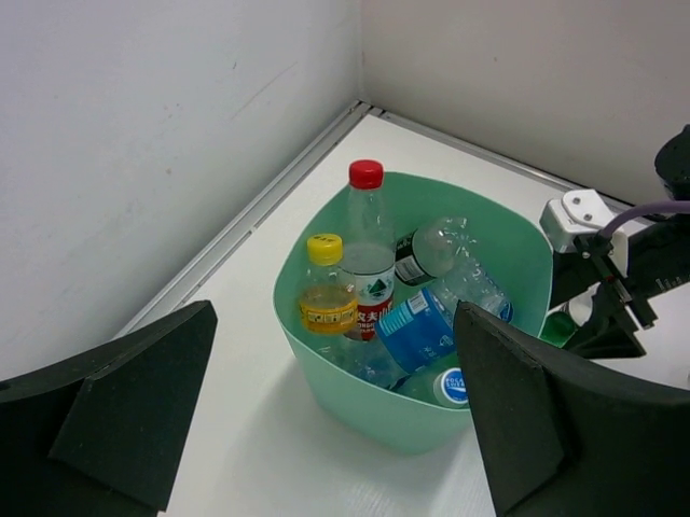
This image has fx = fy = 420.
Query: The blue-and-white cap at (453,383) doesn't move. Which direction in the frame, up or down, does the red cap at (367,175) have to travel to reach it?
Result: down
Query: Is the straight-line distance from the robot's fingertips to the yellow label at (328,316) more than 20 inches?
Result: no
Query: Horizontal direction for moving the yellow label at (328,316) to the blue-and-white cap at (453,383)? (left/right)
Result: right
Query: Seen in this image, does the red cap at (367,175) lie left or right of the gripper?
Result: right
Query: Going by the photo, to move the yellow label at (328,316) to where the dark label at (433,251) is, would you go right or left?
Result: right
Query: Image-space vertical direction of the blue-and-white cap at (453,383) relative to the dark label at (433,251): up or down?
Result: down
